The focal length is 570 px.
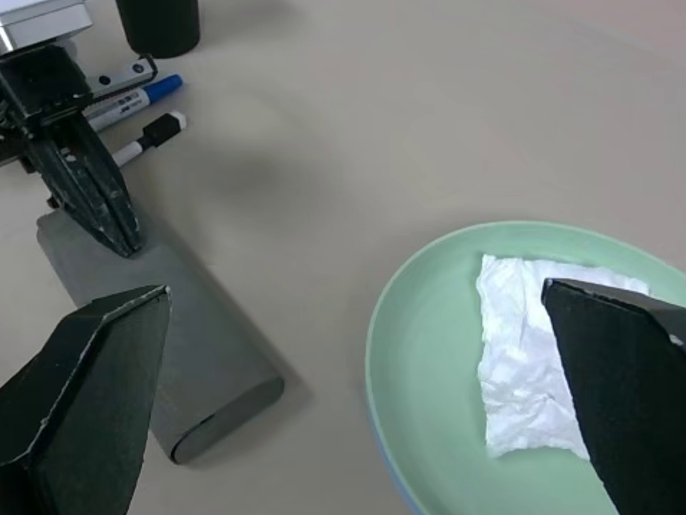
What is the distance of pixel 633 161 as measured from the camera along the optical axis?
0.389 metres

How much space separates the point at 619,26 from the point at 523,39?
3.75 inches

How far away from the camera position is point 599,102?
16.77 inches

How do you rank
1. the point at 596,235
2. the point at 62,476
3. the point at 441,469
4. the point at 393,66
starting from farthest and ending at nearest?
1. the point at 393,66
2. the point at 596,235
3. the point at 441,469
4. the point at 62,476

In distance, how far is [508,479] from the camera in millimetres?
250

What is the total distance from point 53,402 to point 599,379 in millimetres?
77

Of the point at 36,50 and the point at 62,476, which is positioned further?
the point at 36,50

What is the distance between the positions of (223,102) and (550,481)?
29.7 centimetres

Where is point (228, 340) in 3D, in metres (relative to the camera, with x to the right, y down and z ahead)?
(-0.052, 0.038, 0.256)

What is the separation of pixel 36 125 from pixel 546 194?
0.293 metres

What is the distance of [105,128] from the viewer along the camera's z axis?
35.3 centimetres

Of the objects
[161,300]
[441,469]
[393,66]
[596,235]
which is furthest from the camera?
[393,66]

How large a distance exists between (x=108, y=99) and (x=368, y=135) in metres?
0.172

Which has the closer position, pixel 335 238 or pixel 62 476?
pixel 62 476

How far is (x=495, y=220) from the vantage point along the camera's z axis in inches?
13.49

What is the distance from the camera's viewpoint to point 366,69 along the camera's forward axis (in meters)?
0.422

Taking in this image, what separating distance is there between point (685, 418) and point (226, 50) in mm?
414

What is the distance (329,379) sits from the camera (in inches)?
10.50

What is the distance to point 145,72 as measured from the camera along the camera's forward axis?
0.367m

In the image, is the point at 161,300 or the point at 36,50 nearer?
the point at 161,300

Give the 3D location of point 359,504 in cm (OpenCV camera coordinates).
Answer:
(0.6, 10.1, 23.5)

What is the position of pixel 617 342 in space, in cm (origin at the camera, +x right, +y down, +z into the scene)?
(3.9, 1.2, 8.5)

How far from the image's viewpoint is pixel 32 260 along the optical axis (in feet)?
0.966
